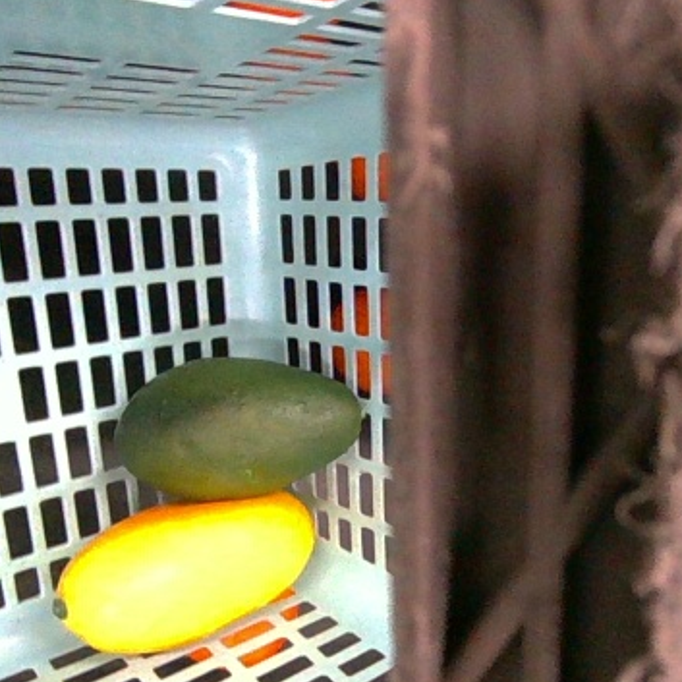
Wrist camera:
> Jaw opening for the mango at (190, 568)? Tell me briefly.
Somewhere near 2.1 in.
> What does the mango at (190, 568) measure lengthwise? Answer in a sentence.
It measures roughly 3.9 in.
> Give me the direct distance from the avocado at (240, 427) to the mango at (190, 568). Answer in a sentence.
The distance is about 2.2 in.
